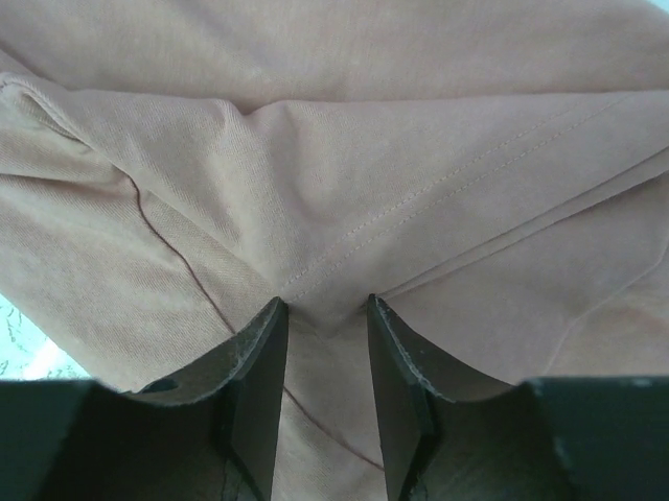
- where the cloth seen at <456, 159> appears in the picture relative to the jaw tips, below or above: above
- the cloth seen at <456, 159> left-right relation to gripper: right
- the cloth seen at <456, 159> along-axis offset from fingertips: 1.2 in
